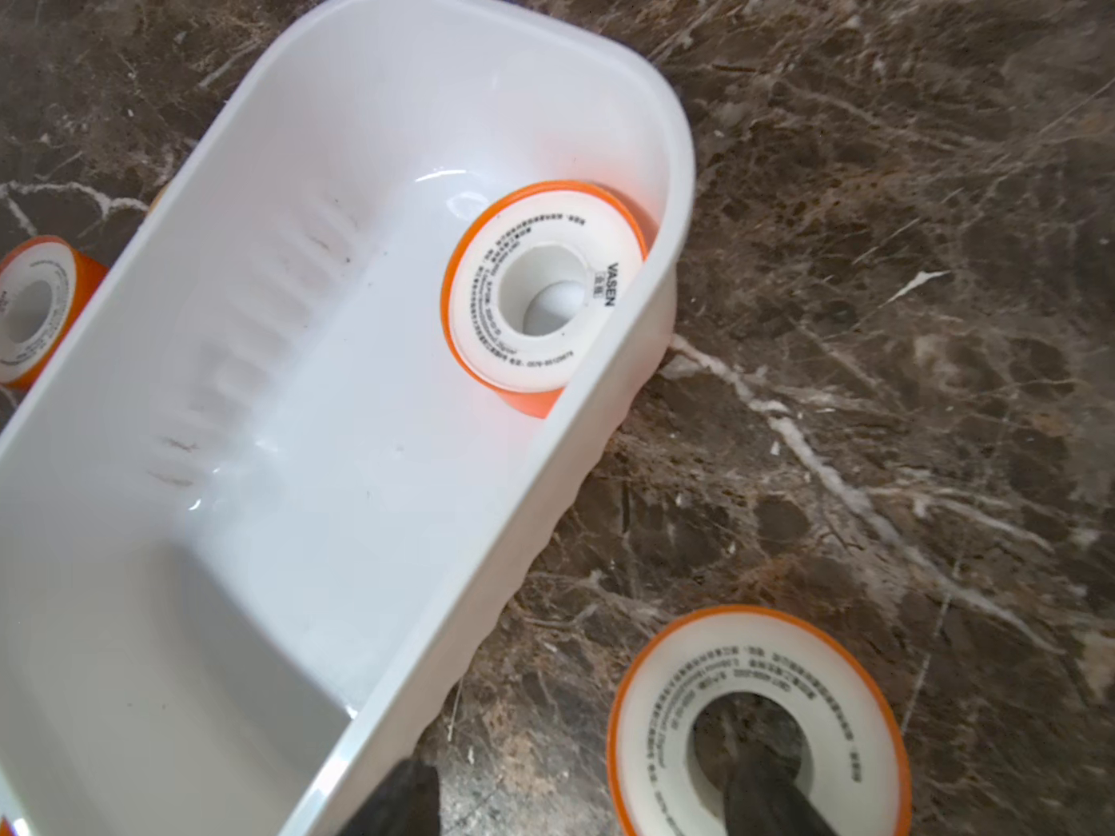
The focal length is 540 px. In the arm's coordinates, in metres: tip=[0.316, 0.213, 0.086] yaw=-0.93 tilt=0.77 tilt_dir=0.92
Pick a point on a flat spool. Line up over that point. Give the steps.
Flat spool: at (756, 664)
Where the gripper would land: (633, 733)
Error right in the image ≈ 0.033 m
Error up in the image ≈ 0.017 m
Image right, in the arm's axes = (cos(yaw), sin(yaw)) = (cos(-0.93), sin(-0.93)) = (0.598, -0.802)
Image up, in the arm's axes = (-sin(yaw), cos(yaw)) = (0.802, 0.598)
Move = error right · image right + error up · image up = 0.033 · (0.598, -0.802) + 0.017 · (0.802, 0.598) = (0.033, -0.016) m
Target = tip + move = (0.316, 0.213) + (0.033, -0.016) = (0.349, 0.197) m
Length of the move = √(0.033² + (-0.016)²) = 0.037 m
Lined up already (within 0.02 m)? 0.037 ≥ 0.02, so no
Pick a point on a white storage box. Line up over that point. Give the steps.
White storage box: at (232, 415)
Where the gripper would land: (633, 733)
Error right in the image ≈ -0.166 m
Error up in the image ≈ 0.102 m
Image right, in the arm's axes = (cos(yaw), sin(yaw)) = (cos(-0.93), sin(-0.93)) = (0.598, -0.802)
Image up, in the arm's axes = (-sin(yaw), cos(yaw)) = (0.802, 0.598)
Move = error right · image right + error up · image up = -0.166 · (0.598, -0.802) + 0.102 · (0.802, 0.598) = (-0.017, 0.194) m
Target = tip + move = (0.316, 0.213) + (-0.017, 0.194) = (0.299, 0.407) m
Length of the move = √((-0.017)² + 0.194²) = 0.195 m
Lined up already (within 0.02 m)? 0.195 ≥ 0.02, so no
